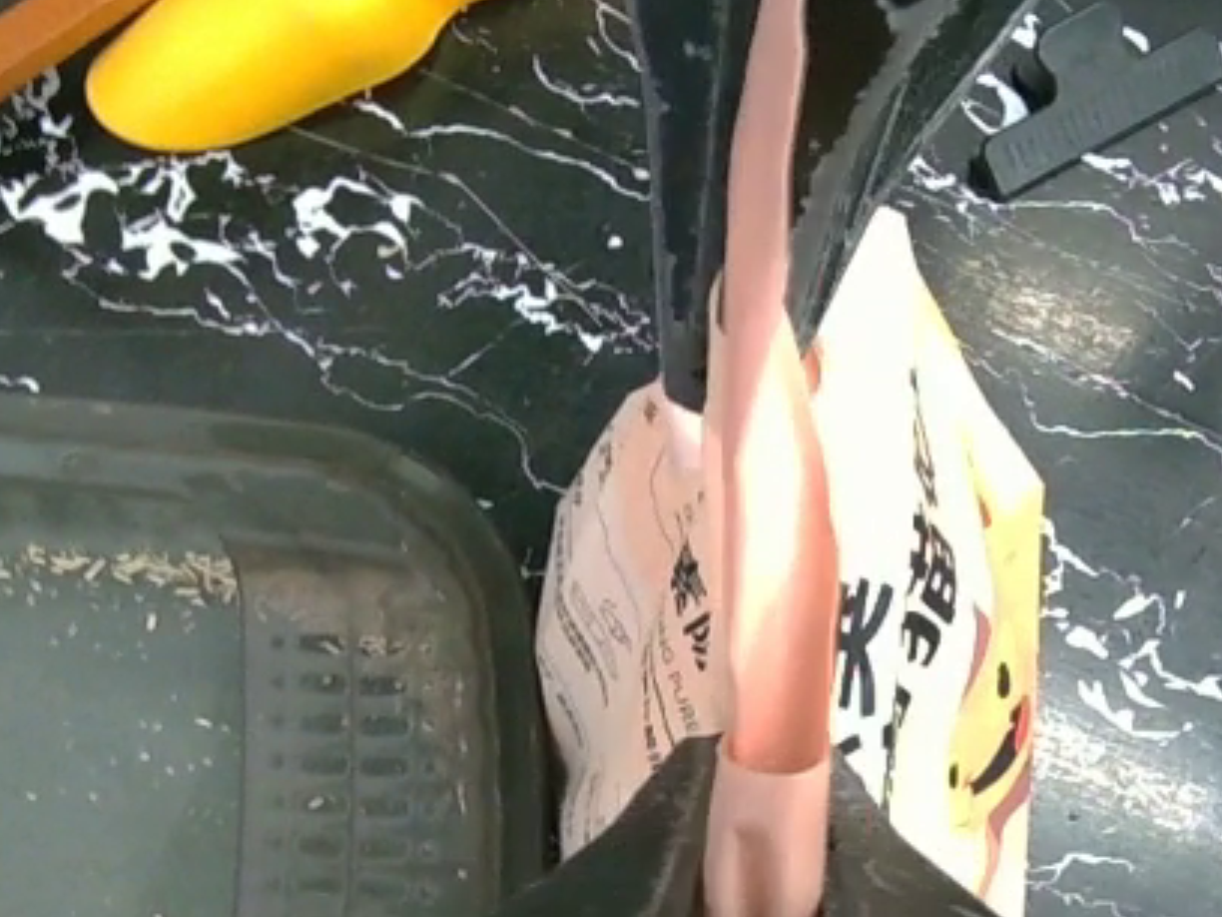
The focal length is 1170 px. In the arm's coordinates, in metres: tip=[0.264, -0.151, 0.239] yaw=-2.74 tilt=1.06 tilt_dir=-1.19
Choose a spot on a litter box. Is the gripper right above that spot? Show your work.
Litter box: pixel (175, 678)
Where the gripper would land: (759, 773)
Offset right in the picture: about -0.174 m
Offset up in the picture: about 0.041 m
Picture right, in the arm's axes = (cos(yaw), sin(yaw)) = (cos(-2.74), sin(-2.74)) = (-0.920, -0.391)
Picture up, in the arm's axes = (-sin(yaw), cos(yaw)) = (0.391, -0.920)
Move = offset right * picture right + offset up * picture up = -0.174 * (-0.920, -0.391) + 0.041 * (0.391, -0.920) = (0.176, 0.030) m
Goal = tip + move = (0.264, -0.151) + (0.176, 0.030) = (0.440, -0.121) m
Distance to move = sqrt(0.176^2 + 0.030^2) = 0.179 m
Lined up (within 0.02 m)? 0.179 >= 0.02, so no
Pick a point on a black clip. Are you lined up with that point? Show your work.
Black clip: pixel (1100, 94)
Where the gripper would land: (759, 773)
Offset right in the picture: about 0.127 m
Offset up in the picture: about 0.258 m
Picture right, in the arm's axes = (cos(yaw), sin(yaw)) = (cos(-2.74), sin(-2.74)) = (-0.920, -0.391)
Picture up, in the arm's axes = (-sin(yaw), cos(yaw)) = (0.391, -0.920)
Move = offset right * picture right + offset up * picture up = 0.127 * (-0.920, -0.391) + 0.258 * (0.391, -0.920) = (-0.016, -0.287) m
Goal = tip + move = (0.264, -0.151) + (-0.016, -0.287) = (0.248, -0.438) m
Distance to move = sqrt((-0.016)^2 + (-0.287)^2) = 0.287 m
Lined up (within 0.02 m)? 0.287 >= 0.02, so no
